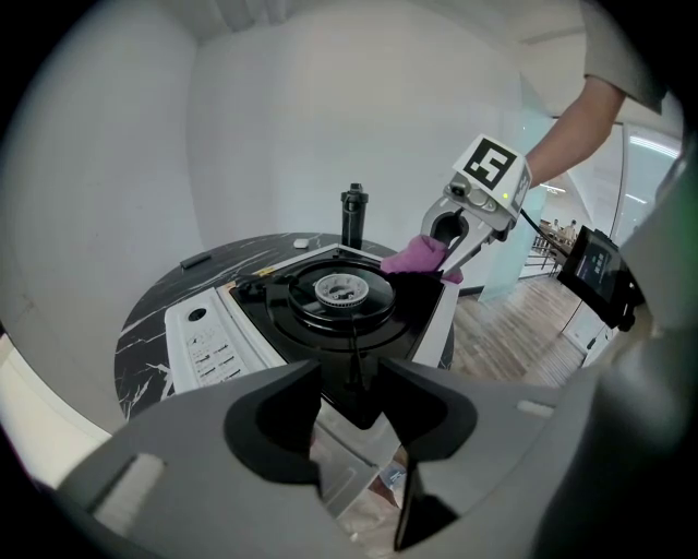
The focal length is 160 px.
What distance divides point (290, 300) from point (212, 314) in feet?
0.299

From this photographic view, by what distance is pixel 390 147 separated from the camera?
2.701ft

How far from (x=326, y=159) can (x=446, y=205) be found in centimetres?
86.7

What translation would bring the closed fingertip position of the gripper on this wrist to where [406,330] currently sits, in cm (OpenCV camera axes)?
(4.8, -0.4, 3.9)

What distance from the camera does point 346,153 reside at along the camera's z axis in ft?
2.650

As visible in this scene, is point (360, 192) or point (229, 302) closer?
point (229, 302)

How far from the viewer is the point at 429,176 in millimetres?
947

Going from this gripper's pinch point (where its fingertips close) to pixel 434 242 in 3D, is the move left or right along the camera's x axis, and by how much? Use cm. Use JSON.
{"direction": "right", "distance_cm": 11.1}

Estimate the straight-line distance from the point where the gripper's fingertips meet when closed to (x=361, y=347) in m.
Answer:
0.020

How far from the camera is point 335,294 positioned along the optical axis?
20.9 cm

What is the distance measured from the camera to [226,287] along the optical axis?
0.195 meters

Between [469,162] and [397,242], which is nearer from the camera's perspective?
[469,162]

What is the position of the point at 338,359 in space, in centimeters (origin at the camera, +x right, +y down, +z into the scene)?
(-0.8, 6.3, 12.0)

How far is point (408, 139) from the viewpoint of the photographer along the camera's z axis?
804 millimetres

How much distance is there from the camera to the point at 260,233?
37.25 inches

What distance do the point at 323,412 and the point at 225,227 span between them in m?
1.179

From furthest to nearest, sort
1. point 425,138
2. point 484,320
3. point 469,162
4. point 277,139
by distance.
point 484,320
point 425,138
point 277,139
point 469,162

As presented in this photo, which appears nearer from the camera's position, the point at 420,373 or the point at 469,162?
the point at 420,373

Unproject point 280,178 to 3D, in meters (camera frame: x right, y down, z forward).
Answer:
(-0.385, -0.574, 0.816)

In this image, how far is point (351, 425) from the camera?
7.9cm

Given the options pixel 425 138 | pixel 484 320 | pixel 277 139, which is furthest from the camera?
pixel 484 320

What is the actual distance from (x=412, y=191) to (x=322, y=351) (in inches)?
46.04

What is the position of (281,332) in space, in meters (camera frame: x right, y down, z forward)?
(-0.060, 0.049, 0.140)

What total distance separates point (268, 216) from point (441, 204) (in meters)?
0.969

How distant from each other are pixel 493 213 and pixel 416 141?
1.052 metres

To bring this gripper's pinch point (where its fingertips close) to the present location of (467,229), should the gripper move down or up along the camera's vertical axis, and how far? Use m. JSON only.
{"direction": "up", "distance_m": 0.120}

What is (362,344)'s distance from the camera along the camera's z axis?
13.3 centimetres
